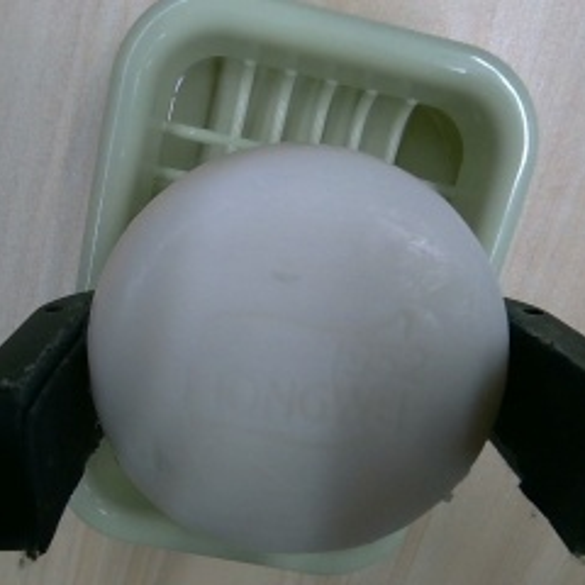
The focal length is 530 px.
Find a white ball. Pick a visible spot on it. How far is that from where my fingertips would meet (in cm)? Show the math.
Where the fingertips would meet: pixel (287, 323), depth ~ 11.2 cm
White ball: pixel (298, 335), depth ~ 7.1 cm
Ahead = object depth - fingertip depth = 7.1 - 11.2 = -4.1 cm
Right of the fingertips ~ -0.2 cm
Down from the fingertips ~ -0.1 cm
Straight-line distance = sqrt(ahead**2 + right**2 + down**2) = sqrt((-4.1)**2 + (-0.2)**2 + (-0.1)**2) = 4.1 cm
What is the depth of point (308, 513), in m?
0.077
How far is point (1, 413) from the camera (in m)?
0.065
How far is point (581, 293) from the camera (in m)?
0.144
